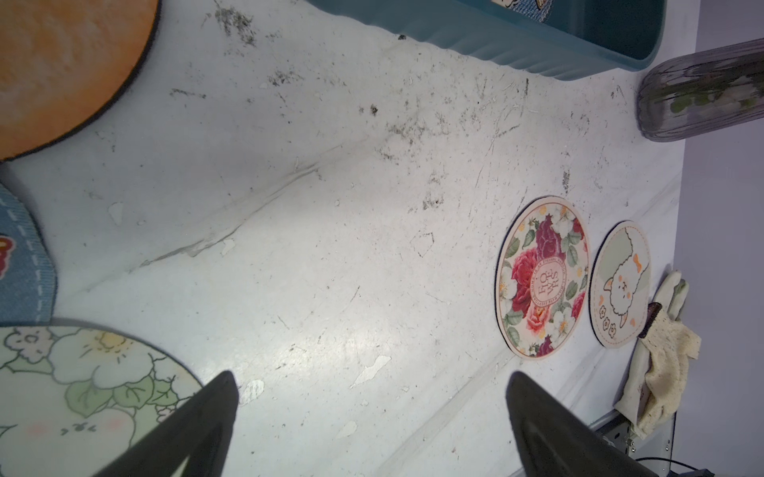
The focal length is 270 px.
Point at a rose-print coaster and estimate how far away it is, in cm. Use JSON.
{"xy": [542, 272], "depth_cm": 30.9}
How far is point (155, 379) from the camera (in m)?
0.15
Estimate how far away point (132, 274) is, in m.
0.15
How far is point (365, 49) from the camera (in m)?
0.20
